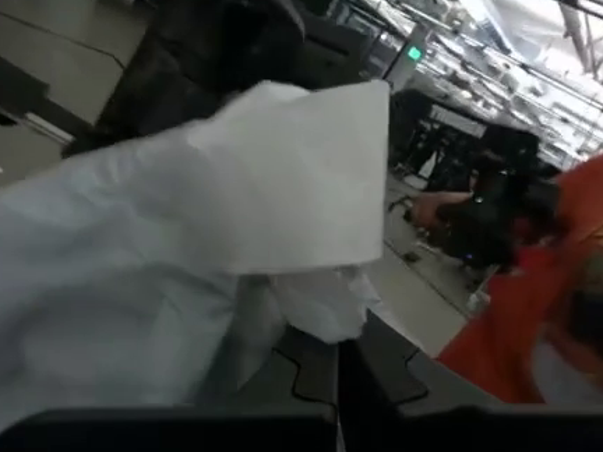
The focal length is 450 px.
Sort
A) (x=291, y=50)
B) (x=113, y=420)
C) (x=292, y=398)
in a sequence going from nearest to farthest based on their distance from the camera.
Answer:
(x=113, y=420)
(x=292, y=398)
(x=291, y=50)

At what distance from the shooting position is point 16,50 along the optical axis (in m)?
3.273

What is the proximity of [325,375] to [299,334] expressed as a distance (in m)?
0.016

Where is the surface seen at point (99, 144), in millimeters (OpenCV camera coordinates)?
(-106, -43, 236)

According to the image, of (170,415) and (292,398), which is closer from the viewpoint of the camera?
(170,415)

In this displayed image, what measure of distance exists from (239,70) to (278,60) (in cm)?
2.6

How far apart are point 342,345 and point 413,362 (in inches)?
0.62

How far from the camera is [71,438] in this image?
3.5 centimetres

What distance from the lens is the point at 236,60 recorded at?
0.922ft

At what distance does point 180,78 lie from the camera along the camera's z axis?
0.832ft

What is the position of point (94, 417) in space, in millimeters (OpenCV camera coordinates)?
(-16, 15, 34)

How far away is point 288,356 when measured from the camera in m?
0.071

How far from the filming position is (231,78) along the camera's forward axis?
281 millimetres

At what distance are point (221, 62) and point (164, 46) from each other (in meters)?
0.035

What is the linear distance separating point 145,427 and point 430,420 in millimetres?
32

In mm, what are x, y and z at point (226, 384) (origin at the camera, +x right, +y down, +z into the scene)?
(-19, 41, 115)

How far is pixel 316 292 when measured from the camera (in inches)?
4.21

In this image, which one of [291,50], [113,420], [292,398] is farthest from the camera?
[291,50]

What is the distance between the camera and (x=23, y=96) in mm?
236

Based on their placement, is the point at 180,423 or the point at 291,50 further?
the point at 291,50

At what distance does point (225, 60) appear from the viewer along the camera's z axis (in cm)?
27.8
